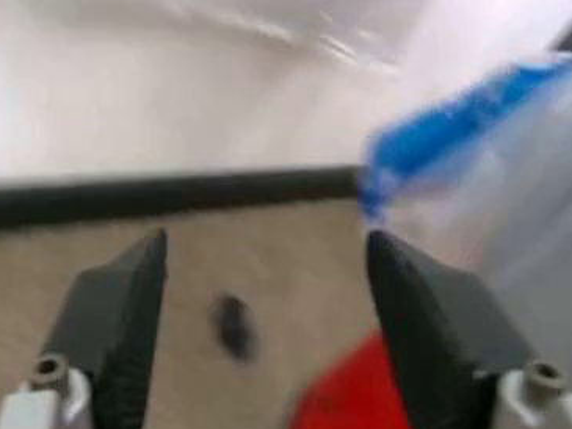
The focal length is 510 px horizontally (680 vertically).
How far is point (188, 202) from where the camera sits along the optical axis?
0.560 metres

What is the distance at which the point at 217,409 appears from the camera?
493 mm

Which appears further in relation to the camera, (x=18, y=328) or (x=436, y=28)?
(x=436, y=28)

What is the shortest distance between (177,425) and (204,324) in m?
0.089

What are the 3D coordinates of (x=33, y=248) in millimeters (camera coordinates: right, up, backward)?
(-241, -24, -465)

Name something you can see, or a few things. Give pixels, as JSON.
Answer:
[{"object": "blue tape strip", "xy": [452, 138]}]

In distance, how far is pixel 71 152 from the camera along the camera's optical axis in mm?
433

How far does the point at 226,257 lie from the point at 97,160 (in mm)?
177

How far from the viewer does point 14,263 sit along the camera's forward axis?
1.475ft

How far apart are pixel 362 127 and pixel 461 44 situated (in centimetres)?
12.2

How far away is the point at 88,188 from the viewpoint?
1.541ft

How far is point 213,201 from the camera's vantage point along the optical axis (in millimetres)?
582

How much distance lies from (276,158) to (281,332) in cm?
14.8

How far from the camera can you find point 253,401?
51.8 cm

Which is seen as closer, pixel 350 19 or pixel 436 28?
pixel 350 19

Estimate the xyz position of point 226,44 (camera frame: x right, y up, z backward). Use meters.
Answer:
(-0.050, 0.105, -0.430)

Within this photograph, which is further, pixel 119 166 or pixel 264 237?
pixel 264 237

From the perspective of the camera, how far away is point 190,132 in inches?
19.20
